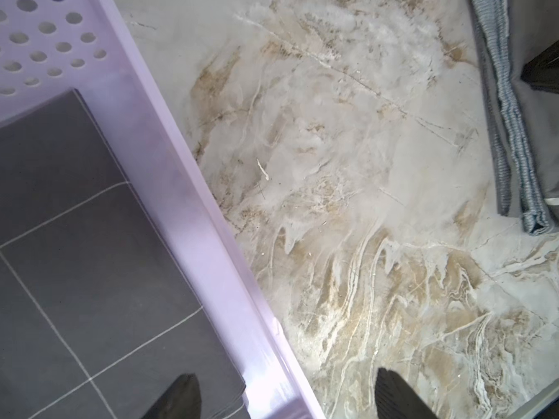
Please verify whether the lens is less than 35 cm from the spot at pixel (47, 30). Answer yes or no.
yes
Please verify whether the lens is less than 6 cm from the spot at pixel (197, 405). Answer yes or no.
no
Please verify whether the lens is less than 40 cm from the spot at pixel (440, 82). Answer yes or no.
yes
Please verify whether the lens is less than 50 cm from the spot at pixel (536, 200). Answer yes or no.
yes
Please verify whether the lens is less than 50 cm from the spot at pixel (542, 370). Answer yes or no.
yes
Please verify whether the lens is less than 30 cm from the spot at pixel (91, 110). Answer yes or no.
yes
